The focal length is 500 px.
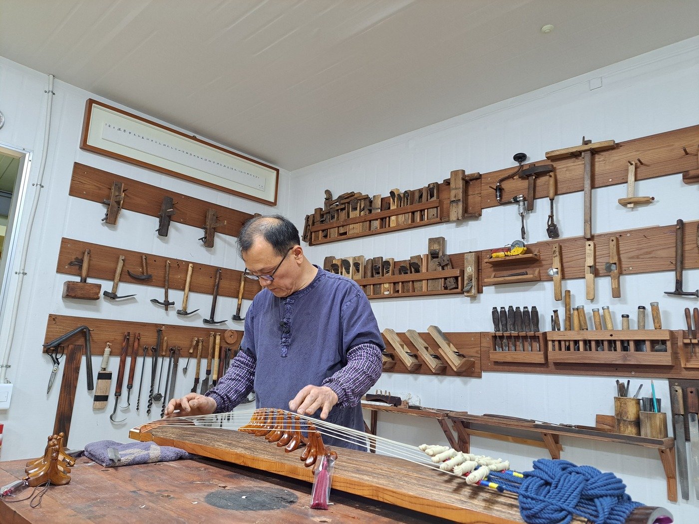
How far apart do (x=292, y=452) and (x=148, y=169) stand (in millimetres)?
3563

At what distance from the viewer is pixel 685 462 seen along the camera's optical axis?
108 inches

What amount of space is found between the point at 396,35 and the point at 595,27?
124cm

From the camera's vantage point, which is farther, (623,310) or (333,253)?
(333,253)

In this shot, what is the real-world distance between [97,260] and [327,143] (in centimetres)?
234

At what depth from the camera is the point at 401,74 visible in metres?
3.73

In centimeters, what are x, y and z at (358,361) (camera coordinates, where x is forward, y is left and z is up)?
(209, -4, -41)

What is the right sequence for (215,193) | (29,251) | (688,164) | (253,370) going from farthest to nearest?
(215,193) > (29,251) > (688,164) > (253,370)

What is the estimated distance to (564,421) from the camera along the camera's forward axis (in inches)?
128

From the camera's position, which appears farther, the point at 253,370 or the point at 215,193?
the point at 215,193

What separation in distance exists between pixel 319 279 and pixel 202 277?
267 cm

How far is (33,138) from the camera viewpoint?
12.6 feet

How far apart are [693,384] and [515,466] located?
4.01ft

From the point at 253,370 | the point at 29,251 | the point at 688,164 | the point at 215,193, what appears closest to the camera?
the point at 253,370

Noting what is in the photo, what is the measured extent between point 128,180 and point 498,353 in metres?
3.34

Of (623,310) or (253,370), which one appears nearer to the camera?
(253,370)

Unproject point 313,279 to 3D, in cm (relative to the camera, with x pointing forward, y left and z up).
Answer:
(240, 17, -8)

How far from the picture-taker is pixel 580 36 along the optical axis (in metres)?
3.23

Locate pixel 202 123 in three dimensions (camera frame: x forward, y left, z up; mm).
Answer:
(4664, 1367, 1288)

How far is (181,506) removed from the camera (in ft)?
4.06

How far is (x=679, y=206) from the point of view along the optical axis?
3057 millimetres

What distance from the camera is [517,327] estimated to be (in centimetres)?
350

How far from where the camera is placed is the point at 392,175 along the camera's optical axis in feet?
15.4
